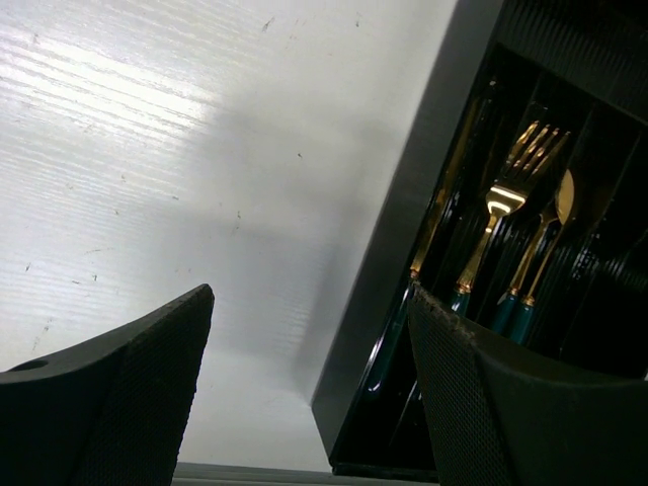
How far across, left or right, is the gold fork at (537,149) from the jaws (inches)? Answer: Right: 4.8 in.
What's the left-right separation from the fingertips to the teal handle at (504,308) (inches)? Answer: Right: 5.1 in.
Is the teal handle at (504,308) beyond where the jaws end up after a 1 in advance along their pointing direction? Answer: Yes.
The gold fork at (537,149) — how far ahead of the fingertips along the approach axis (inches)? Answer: ~3.9 in.
